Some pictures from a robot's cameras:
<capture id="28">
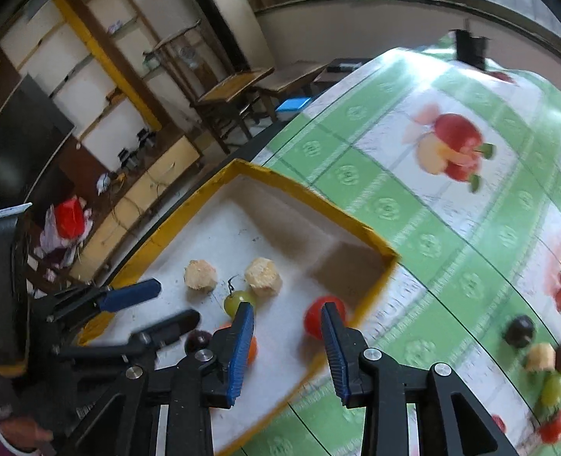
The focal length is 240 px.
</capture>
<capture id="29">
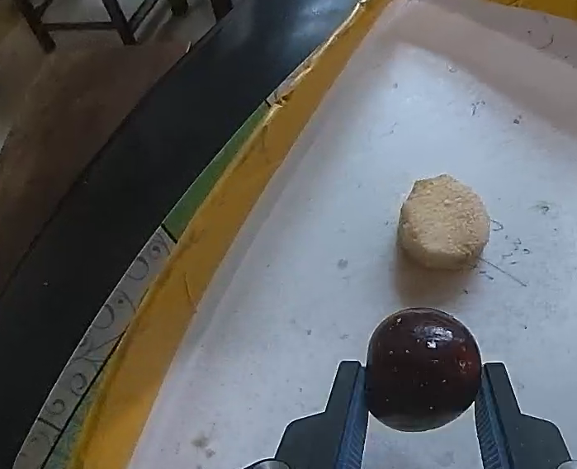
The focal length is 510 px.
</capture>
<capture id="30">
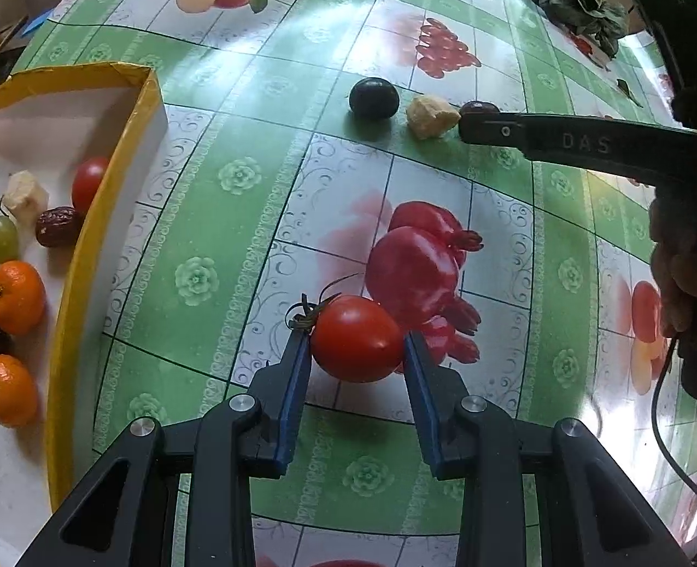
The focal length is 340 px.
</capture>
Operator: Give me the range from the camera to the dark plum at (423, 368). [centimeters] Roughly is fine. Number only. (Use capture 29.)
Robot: 11
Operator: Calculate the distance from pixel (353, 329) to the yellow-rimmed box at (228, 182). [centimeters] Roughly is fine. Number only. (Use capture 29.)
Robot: 6
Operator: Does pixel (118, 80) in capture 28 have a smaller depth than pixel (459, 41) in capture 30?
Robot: No
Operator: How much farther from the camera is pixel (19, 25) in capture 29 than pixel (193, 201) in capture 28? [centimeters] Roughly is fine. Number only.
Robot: 126
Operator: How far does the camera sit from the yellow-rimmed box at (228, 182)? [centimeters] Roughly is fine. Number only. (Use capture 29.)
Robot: 14
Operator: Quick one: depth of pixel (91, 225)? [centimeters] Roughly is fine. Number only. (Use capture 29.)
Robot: 20
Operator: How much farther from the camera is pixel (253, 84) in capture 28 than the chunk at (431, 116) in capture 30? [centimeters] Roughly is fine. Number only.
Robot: 101
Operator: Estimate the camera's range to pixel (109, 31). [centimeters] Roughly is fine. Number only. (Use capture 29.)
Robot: 137
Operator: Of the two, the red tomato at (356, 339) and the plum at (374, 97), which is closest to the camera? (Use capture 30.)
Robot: red tomato
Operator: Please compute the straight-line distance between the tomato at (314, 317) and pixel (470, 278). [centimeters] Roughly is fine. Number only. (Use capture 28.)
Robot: 13
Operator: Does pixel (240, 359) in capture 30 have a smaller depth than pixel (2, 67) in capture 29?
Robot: Yes
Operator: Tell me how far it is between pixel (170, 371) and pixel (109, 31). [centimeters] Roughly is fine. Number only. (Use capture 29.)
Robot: 146
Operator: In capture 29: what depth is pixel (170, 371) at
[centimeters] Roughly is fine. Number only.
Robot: 16
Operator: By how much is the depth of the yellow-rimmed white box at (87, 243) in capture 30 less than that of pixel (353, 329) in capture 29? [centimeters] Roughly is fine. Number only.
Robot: 6
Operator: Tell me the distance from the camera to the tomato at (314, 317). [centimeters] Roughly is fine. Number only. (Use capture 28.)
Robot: 15
